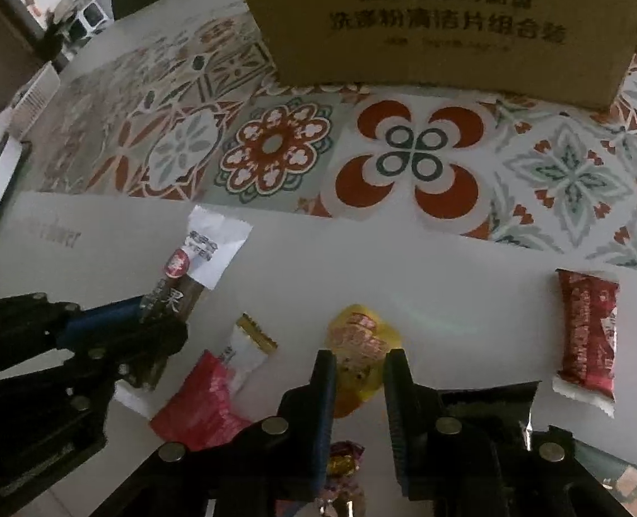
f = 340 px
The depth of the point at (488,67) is six inches.
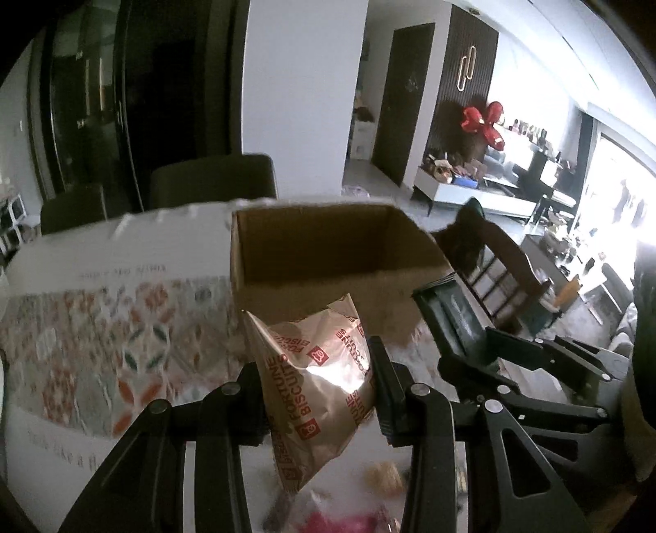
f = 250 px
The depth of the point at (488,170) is ninety-two inches.
